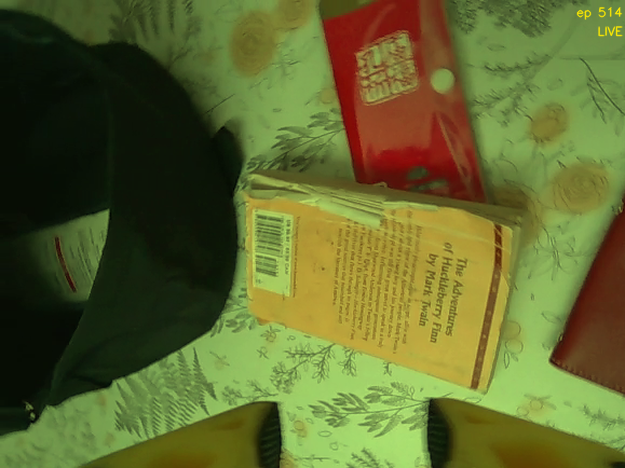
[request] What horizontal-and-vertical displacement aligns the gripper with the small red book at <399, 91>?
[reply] Right 3.1 cm, up 5.6 cm.
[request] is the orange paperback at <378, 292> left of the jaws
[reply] No.
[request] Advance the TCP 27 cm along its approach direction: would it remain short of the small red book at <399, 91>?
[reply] No.
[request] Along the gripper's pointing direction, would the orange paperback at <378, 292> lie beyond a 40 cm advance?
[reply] No.
